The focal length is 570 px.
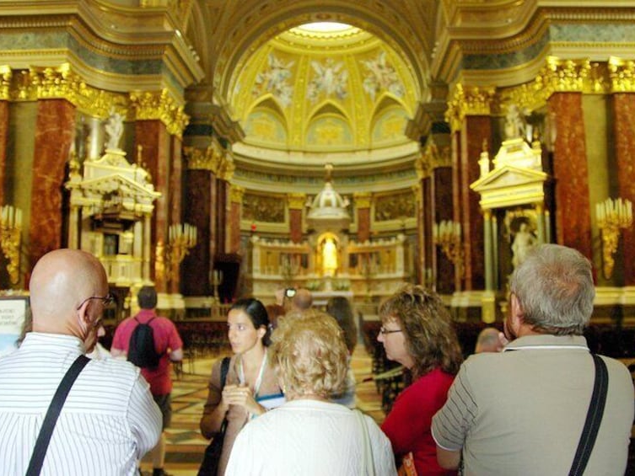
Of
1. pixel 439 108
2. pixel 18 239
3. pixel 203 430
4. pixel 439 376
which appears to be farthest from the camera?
pixel 439 108

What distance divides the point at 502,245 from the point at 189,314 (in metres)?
9.11

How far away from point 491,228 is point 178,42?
858 centimetres

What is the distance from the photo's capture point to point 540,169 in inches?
441

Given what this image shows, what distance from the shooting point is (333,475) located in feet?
5.21

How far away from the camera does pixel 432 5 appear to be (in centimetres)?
1760

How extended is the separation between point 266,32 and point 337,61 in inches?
326

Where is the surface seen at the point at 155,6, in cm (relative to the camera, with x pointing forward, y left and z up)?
(1379, 394, 565)

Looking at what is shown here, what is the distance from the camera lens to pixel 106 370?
1.71m

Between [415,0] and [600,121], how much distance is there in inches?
357

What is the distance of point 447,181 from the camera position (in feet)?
55.6

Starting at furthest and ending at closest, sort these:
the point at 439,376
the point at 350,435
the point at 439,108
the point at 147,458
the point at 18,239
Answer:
the point at 439,108, the point at 18,239, the point at 147,458, the point at 439,376, the point at 350,435

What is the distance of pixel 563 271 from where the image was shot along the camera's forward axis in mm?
1804

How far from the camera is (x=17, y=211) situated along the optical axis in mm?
11024

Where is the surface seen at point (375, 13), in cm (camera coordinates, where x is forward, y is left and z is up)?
(1977, -204, 785)

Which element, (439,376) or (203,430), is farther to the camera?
(203,430)

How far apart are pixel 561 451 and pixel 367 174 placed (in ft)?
89.4

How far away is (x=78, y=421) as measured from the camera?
5.41 ft

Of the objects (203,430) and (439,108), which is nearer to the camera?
(203,430)

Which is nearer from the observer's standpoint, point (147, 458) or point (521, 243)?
point (147, 458)

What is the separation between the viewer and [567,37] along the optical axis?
1099 centimetres

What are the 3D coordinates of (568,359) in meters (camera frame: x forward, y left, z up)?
(1.72, -0.77, -0.37)

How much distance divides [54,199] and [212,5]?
9941 millimetres
